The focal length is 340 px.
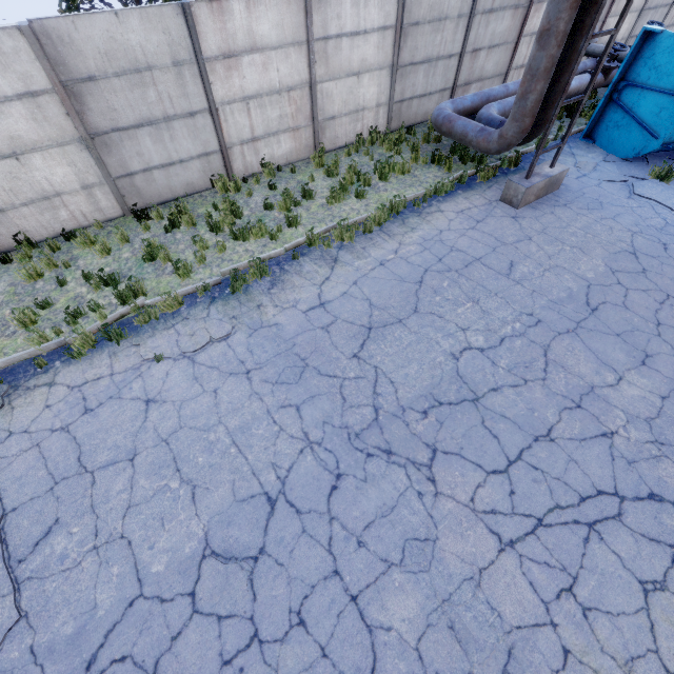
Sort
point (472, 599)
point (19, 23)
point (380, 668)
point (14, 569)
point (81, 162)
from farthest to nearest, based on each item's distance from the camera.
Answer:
point (81, 162) > point (19, 23) > point (14, 569) > point (472, 599) > point (380, 668)

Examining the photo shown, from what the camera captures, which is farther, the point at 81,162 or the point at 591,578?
the point at 81,162

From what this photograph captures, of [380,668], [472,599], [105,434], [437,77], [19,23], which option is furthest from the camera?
[437,77]

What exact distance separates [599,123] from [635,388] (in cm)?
972

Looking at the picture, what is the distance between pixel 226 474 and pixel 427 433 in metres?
2.92

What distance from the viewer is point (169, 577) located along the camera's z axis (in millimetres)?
3949

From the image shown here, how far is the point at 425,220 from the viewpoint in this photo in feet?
27.7

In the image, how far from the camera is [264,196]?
30.5 feet

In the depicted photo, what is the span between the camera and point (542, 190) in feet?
28.6

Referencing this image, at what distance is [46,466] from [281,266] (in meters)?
5.16

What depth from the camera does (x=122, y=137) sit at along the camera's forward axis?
770cm

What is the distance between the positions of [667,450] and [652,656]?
2.57m

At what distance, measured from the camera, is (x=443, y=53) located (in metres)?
10.9

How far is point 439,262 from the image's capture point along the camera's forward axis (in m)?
7.41

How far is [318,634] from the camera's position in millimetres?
3617

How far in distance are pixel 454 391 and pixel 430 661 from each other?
3.28 metres

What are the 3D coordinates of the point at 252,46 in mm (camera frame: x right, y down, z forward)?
(-2007, -6867, 7977)

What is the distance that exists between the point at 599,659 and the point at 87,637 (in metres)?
5.38

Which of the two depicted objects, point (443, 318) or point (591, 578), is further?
point (443, 318)

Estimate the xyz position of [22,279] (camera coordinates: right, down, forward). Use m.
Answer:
(-6.62, -1.21, 7.10)

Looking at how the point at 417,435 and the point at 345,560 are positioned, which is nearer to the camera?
the point at 345,560

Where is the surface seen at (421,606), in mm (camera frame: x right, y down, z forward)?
(943, 2994, 3750)

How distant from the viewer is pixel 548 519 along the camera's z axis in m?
4.26
